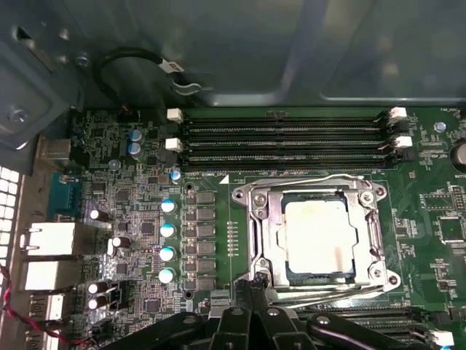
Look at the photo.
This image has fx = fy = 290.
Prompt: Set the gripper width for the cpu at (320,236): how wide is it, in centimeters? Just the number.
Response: 4.9

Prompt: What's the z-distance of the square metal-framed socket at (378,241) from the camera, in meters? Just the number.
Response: 0.179

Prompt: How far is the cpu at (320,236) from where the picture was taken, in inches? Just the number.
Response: 6.9

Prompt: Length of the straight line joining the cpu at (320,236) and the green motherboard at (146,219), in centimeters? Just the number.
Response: 10.9

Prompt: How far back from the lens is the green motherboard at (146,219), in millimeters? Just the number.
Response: 183

